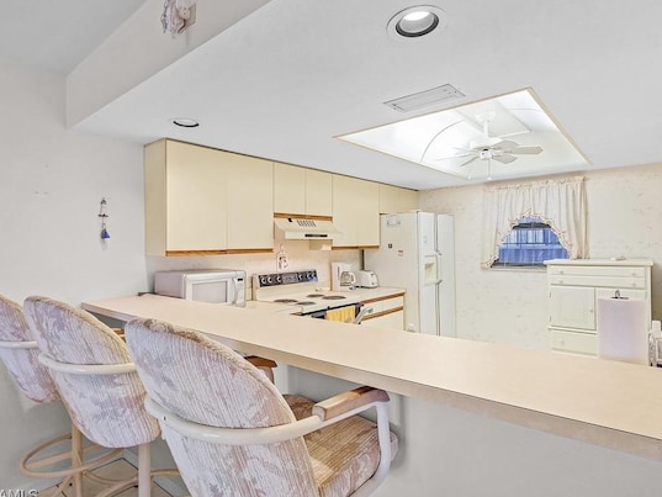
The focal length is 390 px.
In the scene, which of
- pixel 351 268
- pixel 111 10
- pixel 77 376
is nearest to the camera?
pixel 77 376

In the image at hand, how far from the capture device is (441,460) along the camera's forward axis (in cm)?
115

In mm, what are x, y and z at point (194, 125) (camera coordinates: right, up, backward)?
(-814, 737, -2363)

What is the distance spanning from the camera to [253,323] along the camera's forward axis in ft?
5.44

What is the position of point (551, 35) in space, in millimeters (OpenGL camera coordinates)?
(777, 750, -1335)

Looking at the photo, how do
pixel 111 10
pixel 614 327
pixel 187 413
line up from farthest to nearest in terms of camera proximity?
1. pixel 111 10
2. pixel 614 327
3. pixel 187 413

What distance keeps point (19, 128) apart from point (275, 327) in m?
1.98

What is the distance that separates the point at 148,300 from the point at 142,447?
119cm

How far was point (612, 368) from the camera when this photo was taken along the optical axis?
1.01 meters

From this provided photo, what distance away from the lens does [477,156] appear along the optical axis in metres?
3.05

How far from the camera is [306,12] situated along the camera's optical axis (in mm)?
1238

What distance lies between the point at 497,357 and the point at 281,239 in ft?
9.16

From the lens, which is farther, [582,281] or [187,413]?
[582,281]

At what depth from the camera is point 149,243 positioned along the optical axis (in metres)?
2.76

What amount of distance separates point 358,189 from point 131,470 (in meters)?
3.06

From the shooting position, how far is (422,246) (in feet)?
13.9

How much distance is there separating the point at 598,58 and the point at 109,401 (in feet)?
7.18

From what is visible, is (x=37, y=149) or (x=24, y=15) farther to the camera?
(x=37, y=149)

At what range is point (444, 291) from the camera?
15.3ft

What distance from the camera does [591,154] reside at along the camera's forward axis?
313cm

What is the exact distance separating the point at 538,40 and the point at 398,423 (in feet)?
4.66

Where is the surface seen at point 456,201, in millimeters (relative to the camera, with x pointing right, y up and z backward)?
(1584, 588, -4821)

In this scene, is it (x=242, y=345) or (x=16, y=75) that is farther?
(x=16, y=75)
